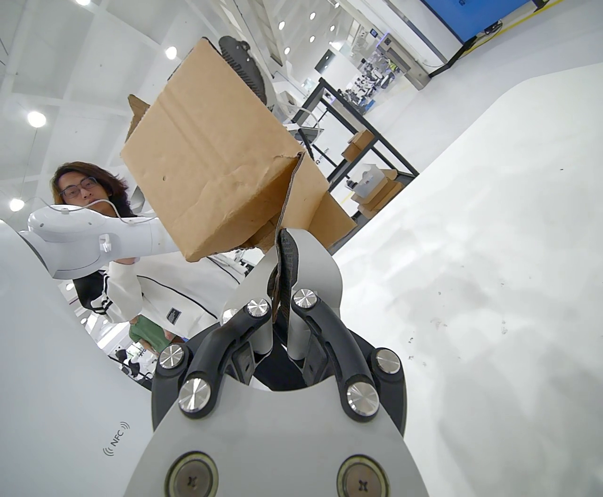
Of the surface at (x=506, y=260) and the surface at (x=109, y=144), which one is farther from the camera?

surface at (x=109, y=144)

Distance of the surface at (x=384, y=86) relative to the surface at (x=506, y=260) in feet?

17.7

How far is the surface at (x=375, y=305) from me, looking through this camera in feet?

1.1

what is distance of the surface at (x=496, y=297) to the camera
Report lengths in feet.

0.7

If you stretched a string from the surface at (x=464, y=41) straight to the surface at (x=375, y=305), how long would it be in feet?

15.1

